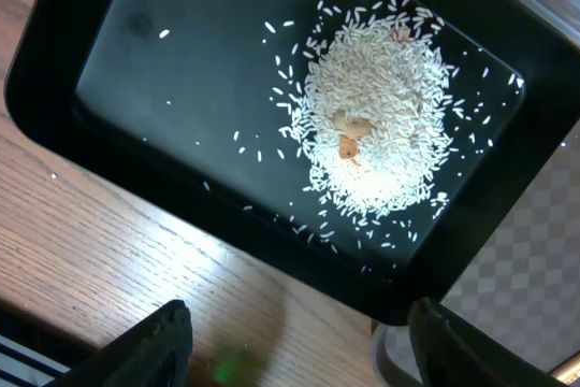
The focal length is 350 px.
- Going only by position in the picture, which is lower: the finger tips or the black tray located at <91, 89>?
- the finger tips
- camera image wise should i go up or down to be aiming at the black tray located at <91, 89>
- up
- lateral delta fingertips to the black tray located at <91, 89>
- left 0.127 m
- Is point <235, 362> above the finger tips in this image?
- no
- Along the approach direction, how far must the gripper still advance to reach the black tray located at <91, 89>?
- 0.148 m
